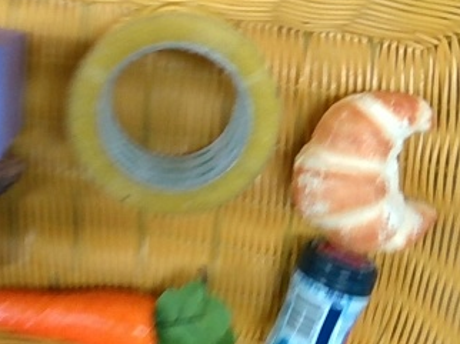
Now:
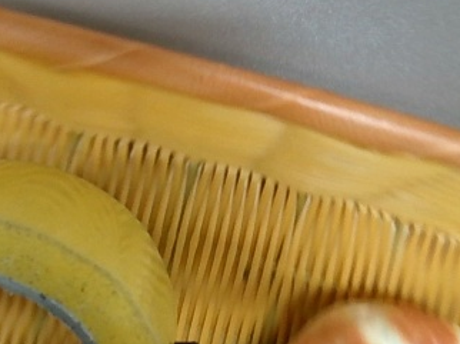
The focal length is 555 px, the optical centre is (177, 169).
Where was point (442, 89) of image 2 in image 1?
out of view
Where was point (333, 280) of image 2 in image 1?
[335, 87]
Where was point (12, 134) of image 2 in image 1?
[112, 24]
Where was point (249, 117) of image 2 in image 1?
out of view
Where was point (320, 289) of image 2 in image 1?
[328, 95]
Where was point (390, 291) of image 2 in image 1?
[374, 87]
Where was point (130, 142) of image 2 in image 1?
hidden
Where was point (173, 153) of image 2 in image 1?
hidden
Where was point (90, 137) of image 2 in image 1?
hidden
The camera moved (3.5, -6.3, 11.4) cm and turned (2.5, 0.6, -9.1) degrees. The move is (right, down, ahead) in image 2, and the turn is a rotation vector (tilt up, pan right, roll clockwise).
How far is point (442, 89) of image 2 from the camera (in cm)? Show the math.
Same point in image 1: out of view, so can't triangulate
Depth ≈ 21.0 cm
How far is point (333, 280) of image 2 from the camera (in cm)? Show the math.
Same point in image 1: (335, 87)
Lens distortion: small
Corrected for the turn = (335, 87) rotated by (-2.5, -0.6, 9.1) degrees = (337, 137)
Disparity in y = 137 - 280 = -143 px
Pixels from centre = 137 - 169 = -32 px
Depth = (focal length × move down - pixels from centre × move ahead) / disparity = (555 × (-6.3) - (-32) × 11.4) / (-143) = (-3496.5 - (-364.8)) / (-143) = -3131.7 / (-143) = 21.9 cm
